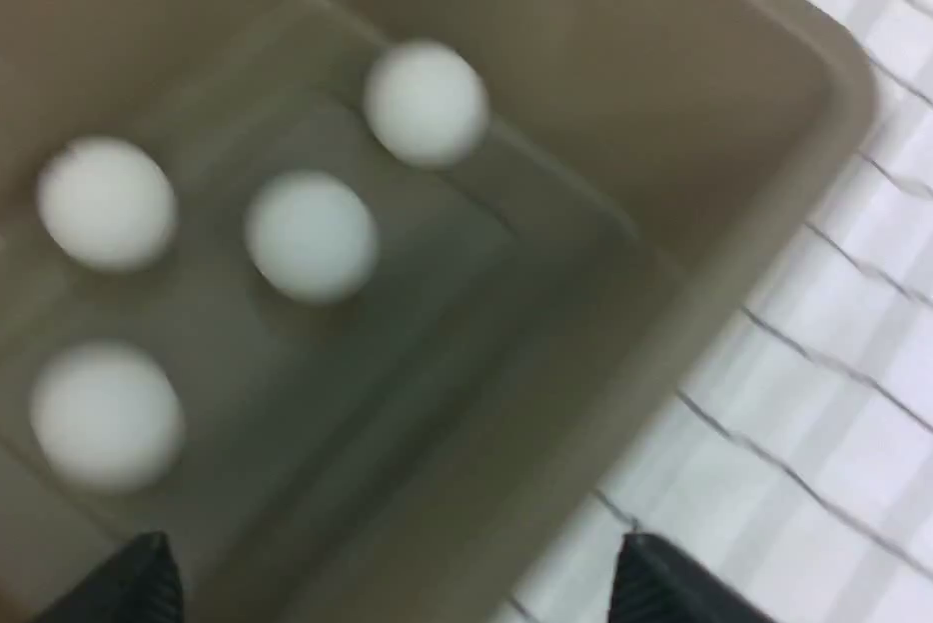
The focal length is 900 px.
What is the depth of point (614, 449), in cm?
20.8
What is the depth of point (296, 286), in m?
0.286
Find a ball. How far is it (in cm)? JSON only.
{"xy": [105, 191], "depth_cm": 27.1}
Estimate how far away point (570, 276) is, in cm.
32.6
